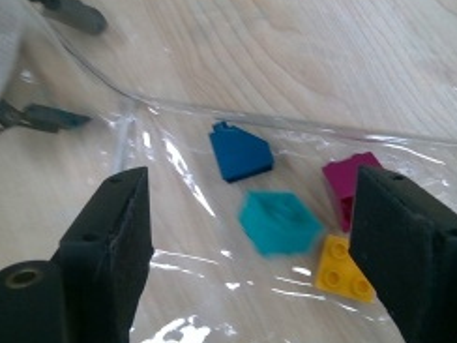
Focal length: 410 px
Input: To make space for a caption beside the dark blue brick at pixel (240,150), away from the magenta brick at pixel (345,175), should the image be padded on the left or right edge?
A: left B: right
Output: A
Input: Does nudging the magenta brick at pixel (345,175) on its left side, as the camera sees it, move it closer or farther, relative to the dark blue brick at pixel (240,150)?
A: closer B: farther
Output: B
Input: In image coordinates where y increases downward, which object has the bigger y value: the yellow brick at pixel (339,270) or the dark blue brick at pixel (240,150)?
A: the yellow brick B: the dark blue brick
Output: A
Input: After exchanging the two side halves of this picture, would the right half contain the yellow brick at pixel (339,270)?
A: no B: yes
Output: A
